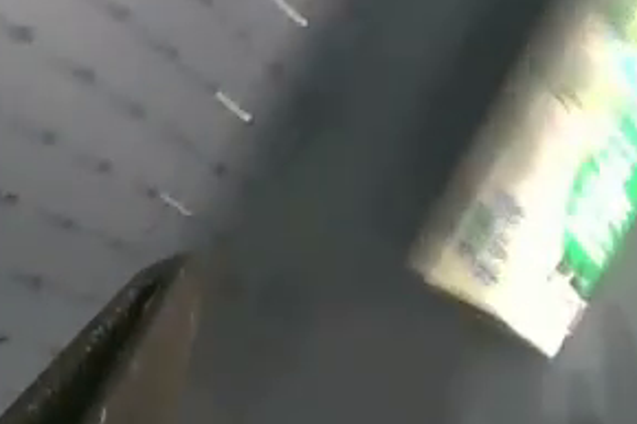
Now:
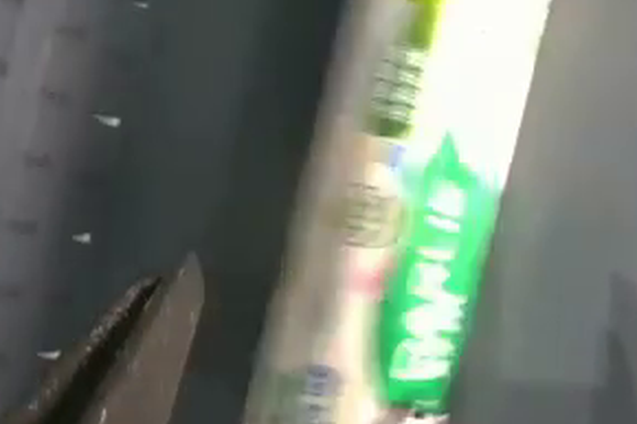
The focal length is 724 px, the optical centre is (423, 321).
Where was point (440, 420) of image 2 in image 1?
[581, 305]
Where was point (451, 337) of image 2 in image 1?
[614, 234]
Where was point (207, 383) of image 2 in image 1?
[384, 235]
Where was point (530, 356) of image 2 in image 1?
out of view
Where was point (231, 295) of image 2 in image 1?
[425, 170]
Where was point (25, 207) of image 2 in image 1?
[283, 55]
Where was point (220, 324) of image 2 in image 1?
[409, 191]
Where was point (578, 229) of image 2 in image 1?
out of view
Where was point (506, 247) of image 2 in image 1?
out of view
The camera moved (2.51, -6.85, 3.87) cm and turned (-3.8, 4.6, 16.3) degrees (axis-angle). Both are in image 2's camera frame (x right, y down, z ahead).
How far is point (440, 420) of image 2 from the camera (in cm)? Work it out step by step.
Same point in image 1: (581, 305)
Lens distortion: small
With the camera's turn undone = (581, 305) rotated by (3.8, -4.6, -16.3) degrees = (505, 223)
Disparity in y = 223 - 420 = -197 px
Pixels from centre = 223 - 321 = -98 px
Depth = (focal length · move down - pixels from centre · move ahead) / disparity = (724 · (-6.85) - (-98) · 3.87) / (-197) = (-4959.4 - (-379.26)) / (-197) = -4580.14 / (-197) = 23.2 cm
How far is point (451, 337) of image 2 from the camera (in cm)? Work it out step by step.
Same point in image 1: (614, 234)
Lens distortion: small
With the camera's turn undone = (614, 234) rotated by (3.8, -4.6, -16.3) degrees = (517, 145)
Disparity in y = 145 - 337 = -192 px
Pixels from centre = 145 - 321 = -176 px
Depth = (focal length · move down - pixels from centre · move ahead) / disparity = (724 · (-6.85) - (-176) · 3.87) / (-192) = (-4959.4 - (-681.12)) / (-192) = -4278.28 / (-192) = 22.3 cm
